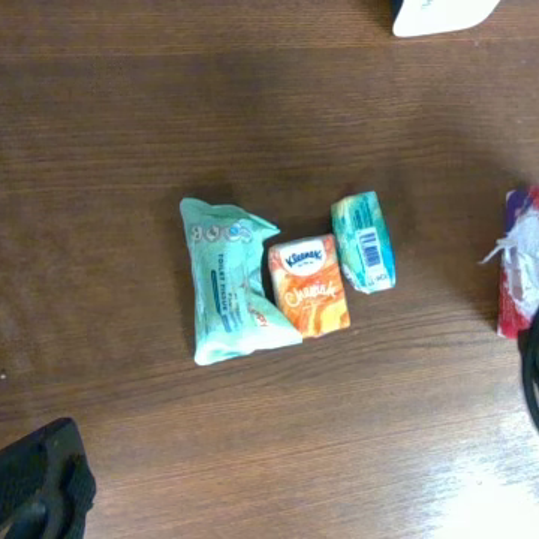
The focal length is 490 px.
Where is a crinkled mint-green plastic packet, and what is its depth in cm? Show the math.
Position in the image: (241, 324)
Edge pixels: (234, 207), (248, 353)
Span in pixels = √((248 − 234)² + (353 − 207)²) = 147 px
Real span ≈ 11.1 cm
Distance = focal length × real span ÷ span in pixels = 490 × 11.1 ÷ 147 = 37.0 cm
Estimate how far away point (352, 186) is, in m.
0.413
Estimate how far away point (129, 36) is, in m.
0.374
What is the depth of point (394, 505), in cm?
42.9
